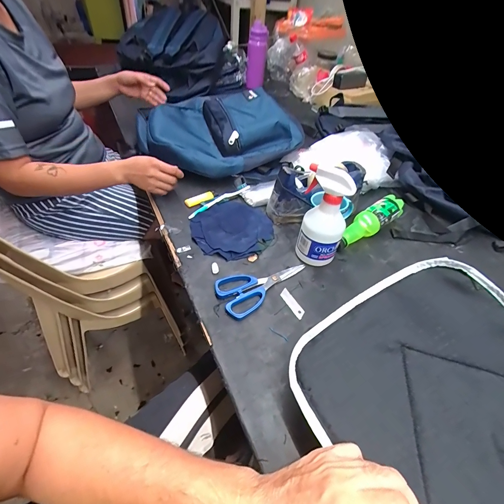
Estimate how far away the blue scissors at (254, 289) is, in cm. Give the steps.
Opposite edges: (215, 282), (304, 268)
True span parallel to the image plane ≈ 16.2 cm
Span in the image = √((304 − 215)² + (282 − 268)²) = 90 px
Focal length ≈ 290 px
Distance = focal length × true span ÷ span in the image = 290 × 16.2 ÷ 90 = 52.2 cm
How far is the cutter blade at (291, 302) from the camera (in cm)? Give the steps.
Opposite edges: (282, 291), (302, 317)
True span parallel to the image plane ≈ 5.8 cm
Span in the image = √((302 − 282)² + (317 − 291)²) = 33 px
Distance = focal length × true span ÷ span in the image = 290 × 5.8 ÷ 33 = 51.0 cm
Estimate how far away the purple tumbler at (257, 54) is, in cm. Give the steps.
Opposite edges: (260, 20), (252, 89)
True span parallel to the image plane ≈ 27.3 cm
Span in the image = √((260 − 252)² + (89 − 20)²) = 69 px
Distance = focal length × true span ÷ span in the image = 290 × 27.3 ÷ 69 = 114.7 cm
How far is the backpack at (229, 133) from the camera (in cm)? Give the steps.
Opposite edges: (138, 149), (300, 125)
True span parallel to the image plane ≈ 44.4 cm
Span in the image = √((300 − 138)² + (149 − 125)²) = 164 px
Distance = focal length × true span ÷ span in the image = 290 × 44.4 ÷ 164 = 78.5 cm
